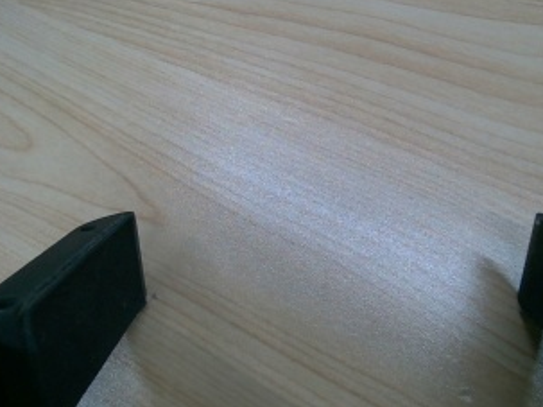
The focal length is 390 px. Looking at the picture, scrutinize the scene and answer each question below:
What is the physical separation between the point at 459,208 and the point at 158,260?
0.081 metres

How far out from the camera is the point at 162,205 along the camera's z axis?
11.0 centimetres

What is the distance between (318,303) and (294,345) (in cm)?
1.1

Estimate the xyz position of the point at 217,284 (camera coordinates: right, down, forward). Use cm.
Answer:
(-1.3, 2.0, 9.9)

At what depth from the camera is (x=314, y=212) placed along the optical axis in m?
0.106

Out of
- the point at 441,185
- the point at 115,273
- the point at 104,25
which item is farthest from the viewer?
the point at 104,25

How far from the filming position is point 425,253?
9.8cm

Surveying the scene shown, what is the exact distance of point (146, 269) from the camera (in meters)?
0.102

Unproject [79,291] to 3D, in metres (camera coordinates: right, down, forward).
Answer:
(-0.031, 0.014, 0.066)

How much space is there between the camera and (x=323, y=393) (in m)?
0.086

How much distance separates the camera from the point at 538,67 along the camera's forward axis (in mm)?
124

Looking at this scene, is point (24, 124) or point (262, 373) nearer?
point (262, 373)

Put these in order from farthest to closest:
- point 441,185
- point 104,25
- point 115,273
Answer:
point 104,25
point 441,185
point 115,273

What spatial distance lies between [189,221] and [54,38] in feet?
0.298

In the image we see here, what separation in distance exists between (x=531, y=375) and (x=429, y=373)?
0.076 feet

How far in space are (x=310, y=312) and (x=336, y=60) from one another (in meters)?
0.084

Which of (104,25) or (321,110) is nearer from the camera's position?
(321,110)

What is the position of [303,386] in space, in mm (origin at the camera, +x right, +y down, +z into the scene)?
(7, 41, 87)

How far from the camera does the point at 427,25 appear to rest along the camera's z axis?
0.135m

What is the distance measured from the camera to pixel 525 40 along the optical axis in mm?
130

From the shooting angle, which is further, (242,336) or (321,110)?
(321,110)

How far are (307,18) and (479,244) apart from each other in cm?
9.7

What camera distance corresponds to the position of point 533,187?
10.5cm
